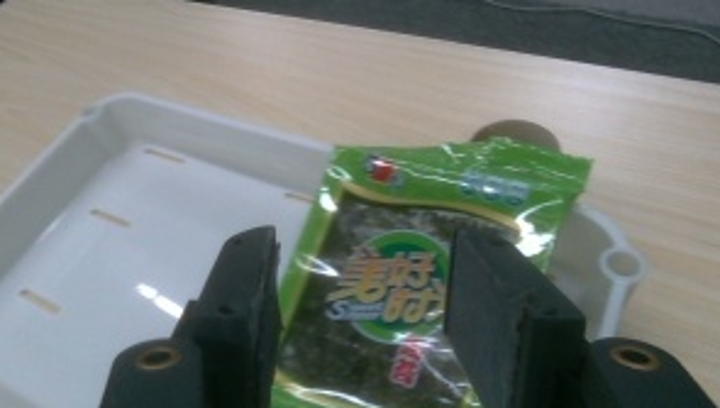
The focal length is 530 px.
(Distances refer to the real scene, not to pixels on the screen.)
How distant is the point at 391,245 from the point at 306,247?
0.132ft

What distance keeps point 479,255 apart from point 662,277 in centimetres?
21.2

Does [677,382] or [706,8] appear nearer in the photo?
[677,382]

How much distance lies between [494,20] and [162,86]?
1.287m

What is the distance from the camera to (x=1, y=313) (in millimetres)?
283

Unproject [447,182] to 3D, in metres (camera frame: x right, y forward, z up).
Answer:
(0.039, 0.243, 0.010)

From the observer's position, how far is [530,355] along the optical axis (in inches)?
2.84

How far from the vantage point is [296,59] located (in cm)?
40.0

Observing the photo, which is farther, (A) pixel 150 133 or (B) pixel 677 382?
(A) pixel 150 133

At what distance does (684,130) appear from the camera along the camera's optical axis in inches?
12.41

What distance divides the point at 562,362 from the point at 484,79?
0.312 m

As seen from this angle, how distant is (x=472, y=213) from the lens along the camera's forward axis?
237mm

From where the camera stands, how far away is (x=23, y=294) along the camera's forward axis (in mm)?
290

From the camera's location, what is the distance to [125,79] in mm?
415

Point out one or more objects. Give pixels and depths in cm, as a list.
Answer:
- packet (408,316): 22.5 cm
- tray (40,306): 28.3 cm

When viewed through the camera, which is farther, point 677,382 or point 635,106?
point 635,106

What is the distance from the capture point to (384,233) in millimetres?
243

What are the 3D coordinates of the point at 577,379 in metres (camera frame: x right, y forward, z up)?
(0.029, 0.072, -0.024)
